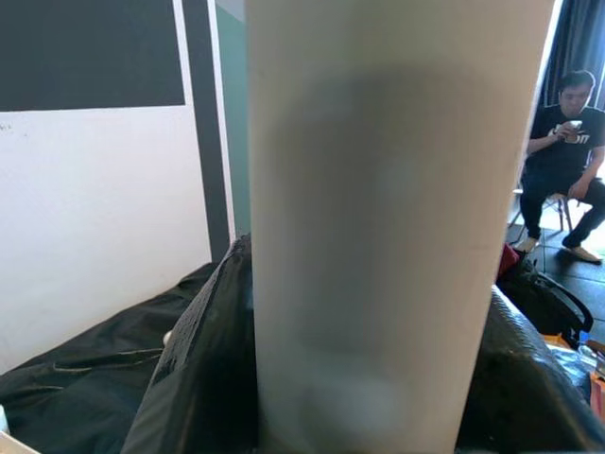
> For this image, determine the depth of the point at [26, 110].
Estimated at 22 inches.
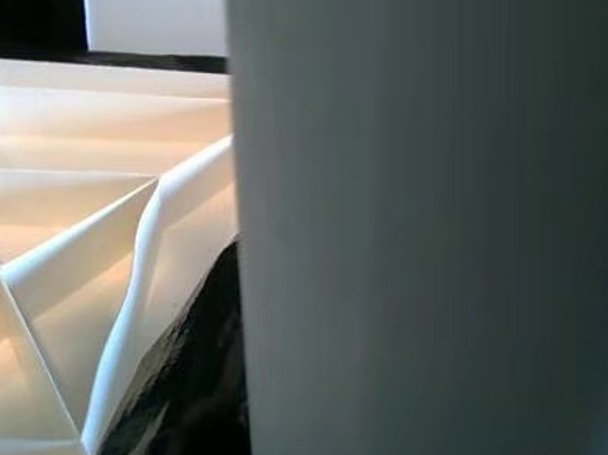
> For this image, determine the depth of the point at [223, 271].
Estimated at 3 inches.
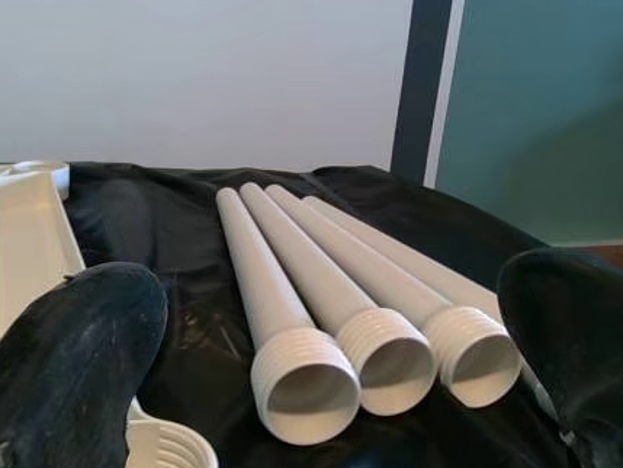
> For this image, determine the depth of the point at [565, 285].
Estimated at 3 inches.
